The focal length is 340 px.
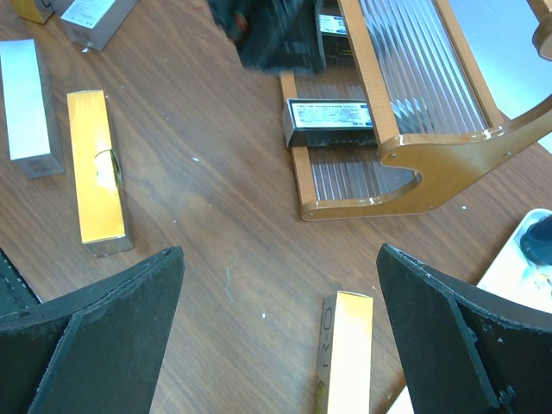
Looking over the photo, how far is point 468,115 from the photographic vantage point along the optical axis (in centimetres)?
34.5

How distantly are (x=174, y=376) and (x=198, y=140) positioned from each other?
284 mm

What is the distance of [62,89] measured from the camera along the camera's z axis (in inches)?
17.39

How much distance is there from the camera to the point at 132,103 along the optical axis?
45.4cm

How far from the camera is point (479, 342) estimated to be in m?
0.07

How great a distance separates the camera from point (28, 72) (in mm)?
392

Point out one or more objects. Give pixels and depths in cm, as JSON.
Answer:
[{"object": "orange carton", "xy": [347, 349], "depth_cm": 33.6}]

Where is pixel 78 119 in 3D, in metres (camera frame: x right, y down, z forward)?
(-0.230, -0.104, 0.377)

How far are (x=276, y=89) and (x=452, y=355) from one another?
48.3cm

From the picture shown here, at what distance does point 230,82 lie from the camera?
0.50 metres

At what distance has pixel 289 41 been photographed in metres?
0.26

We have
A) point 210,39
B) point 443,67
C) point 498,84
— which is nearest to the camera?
point 443,67

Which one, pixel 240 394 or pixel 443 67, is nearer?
pixel 240 394

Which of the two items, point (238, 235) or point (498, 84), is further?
point (498, 84)

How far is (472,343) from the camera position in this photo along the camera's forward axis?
75mm

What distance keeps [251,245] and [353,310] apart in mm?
139

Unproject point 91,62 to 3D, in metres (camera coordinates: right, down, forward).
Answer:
(-0.266, -0.209, 0.467)

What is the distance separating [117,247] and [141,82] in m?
0.24
